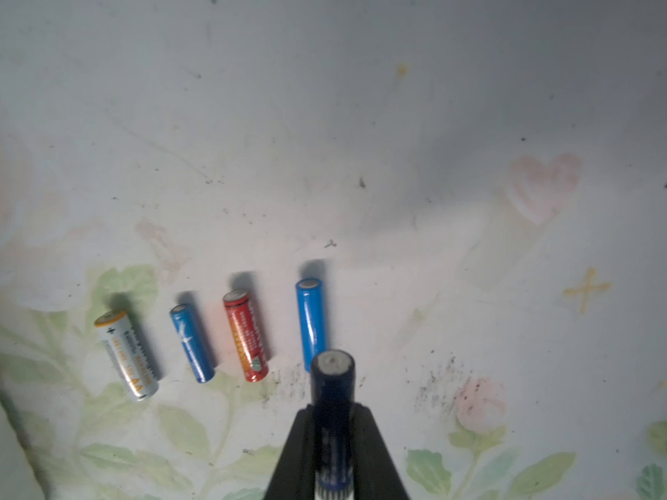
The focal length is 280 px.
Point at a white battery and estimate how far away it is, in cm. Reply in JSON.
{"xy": [113, 325], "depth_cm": 14.5}
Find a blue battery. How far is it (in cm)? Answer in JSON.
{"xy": [182, 315], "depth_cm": 14.7}
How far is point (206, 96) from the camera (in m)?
0.124
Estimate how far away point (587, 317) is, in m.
0.164
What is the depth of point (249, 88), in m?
0.123
